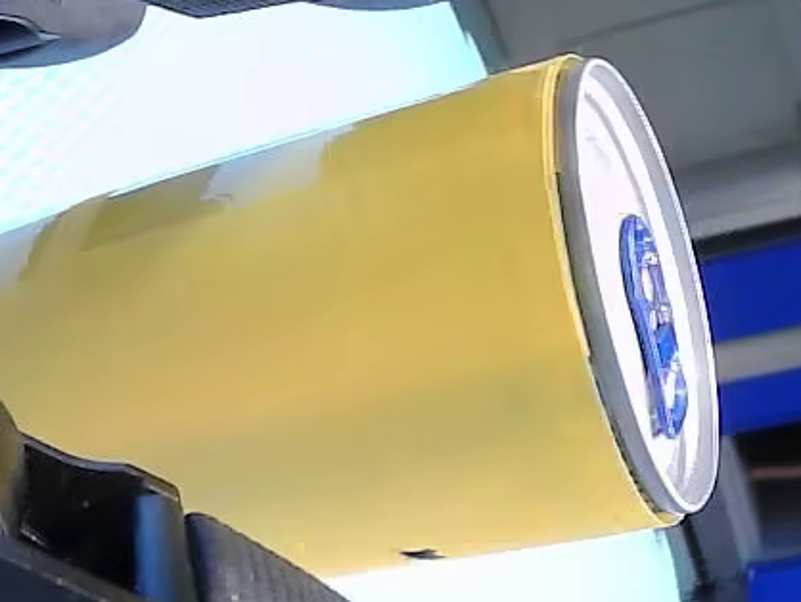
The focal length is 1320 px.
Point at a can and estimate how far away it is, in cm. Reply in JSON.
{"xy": [330, 342], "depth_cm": 13.8}
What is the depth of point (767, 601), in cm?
281.2
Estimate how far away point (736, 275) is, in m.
2.598
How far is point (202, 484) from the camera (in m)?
0.146
